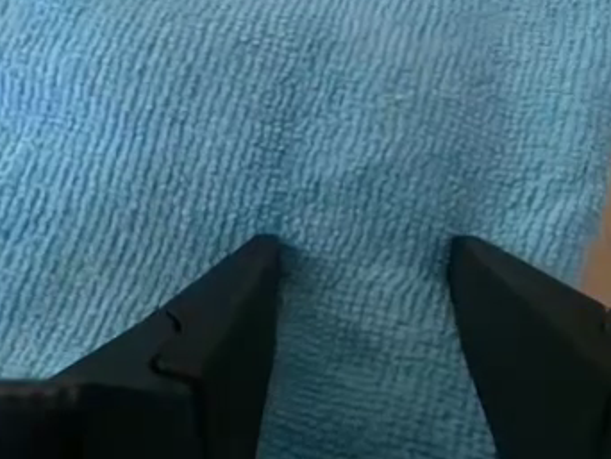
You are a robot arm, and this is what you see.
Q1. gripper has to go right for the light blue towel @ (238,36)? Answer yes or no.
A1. no

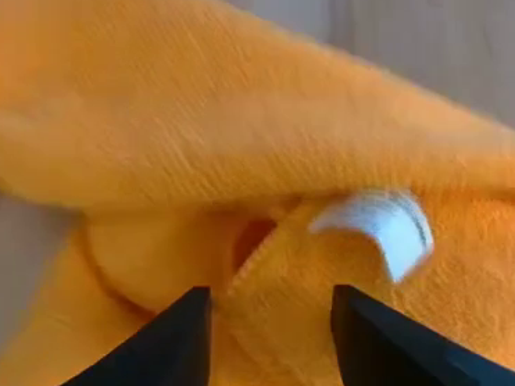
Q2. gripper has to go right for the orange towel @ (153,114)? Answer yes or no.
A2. no

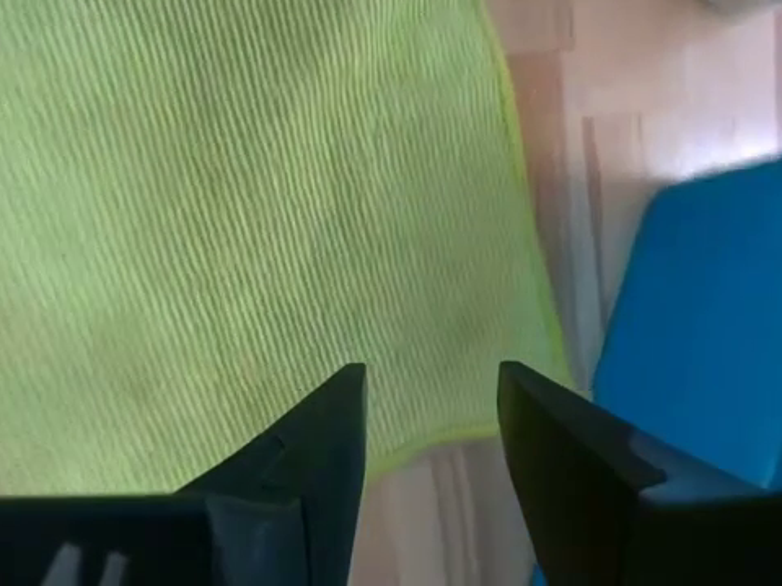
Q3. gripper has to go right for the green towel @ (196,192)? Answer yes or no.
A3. no

